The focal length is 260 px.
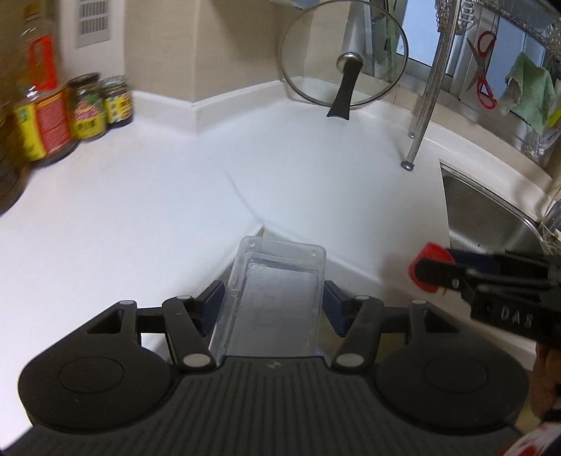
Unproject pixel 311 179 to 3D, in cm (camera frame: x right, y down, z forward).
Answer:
(5.5, -6.2, 37.0)

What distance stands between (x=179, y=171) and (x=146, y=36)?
0.300 meters

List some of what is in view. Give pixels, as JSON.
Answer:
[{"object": "clear box", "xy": [274, 295]}]

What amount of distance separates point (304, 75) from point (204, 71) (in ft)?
1.440

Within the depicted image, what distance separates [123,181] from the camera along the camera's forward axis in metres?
0.314

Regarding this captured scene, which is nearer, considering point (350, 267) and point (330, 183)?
point (350, 267)

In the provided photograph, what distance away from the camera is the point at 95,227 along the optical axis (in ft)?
0.814

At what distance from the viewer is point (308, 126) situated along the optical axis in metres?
0.528

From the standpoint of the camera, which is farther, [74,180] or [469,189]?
[469,189]

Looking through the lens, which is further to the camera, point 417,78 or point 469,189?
point 417,78

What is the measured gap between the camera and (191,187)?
321 mm

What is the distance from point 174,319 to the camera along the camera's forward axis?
83 millimetres

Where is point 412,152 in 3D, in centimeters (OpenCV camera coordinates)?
(26.6, -13.4, 43.7)

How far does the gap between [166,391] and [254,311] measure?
0.091m

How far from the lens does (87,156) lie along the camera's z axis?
352mm

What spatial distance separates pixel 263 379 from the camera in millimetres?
54

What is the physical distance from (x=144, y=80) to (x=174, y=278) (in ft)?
1.387

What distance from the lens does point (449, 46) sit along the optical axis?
0.946 feet
